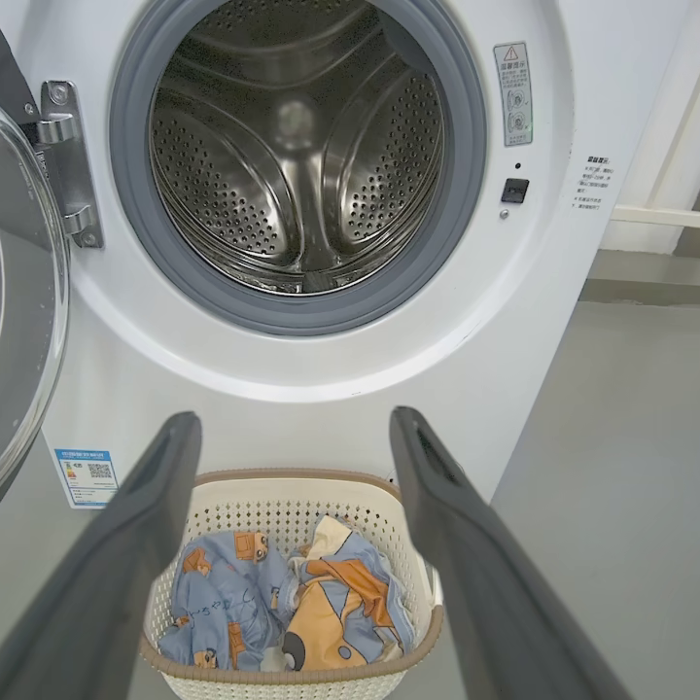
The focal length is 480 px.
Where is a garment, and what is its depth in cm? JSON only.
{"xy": [234, 584], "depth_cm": 49.8}
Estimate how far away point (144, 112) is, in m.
0.370
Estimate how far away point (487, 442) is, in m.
0.573
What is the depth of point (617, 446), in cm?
80.1
